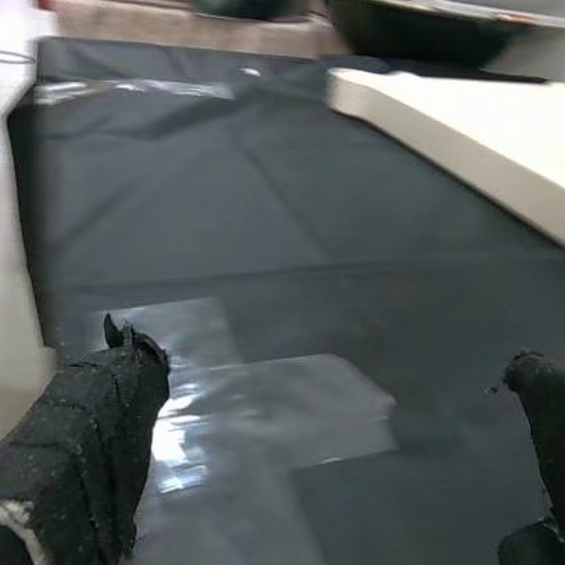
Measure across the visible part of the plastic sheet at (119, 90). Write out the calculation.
True size ≈ 19.0 cm
Endpoints: (35, 93), (229, 87)
Size in the image = √((229 − 35)² + (93 − 87)²) = 194 px
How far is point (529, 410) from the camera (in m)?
0.099
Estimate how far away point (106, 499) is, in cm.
7.4
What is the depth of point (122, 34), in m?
0.979
